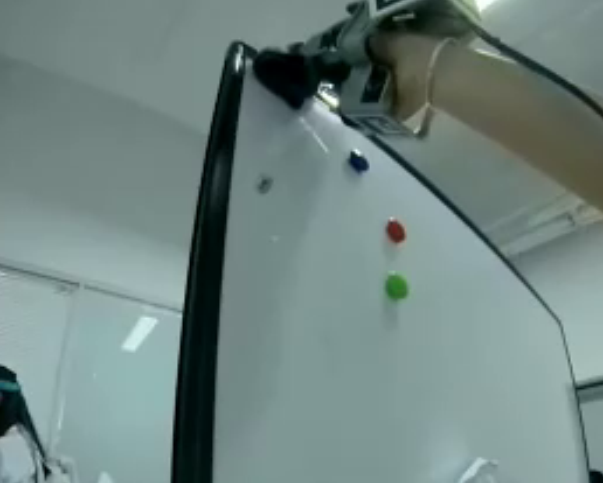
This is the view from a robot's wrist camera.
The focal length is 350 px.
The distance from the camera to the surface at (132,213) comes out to 2.3 metres.
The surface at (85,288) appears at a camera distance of 2.0 metres.
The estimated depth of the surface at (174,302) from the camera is 2.3 metres.
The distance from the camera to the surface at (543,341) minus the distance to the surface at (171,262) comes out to -1.6 metres.
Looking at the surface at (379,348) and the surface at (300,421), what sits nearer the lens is the surface at (300,421).
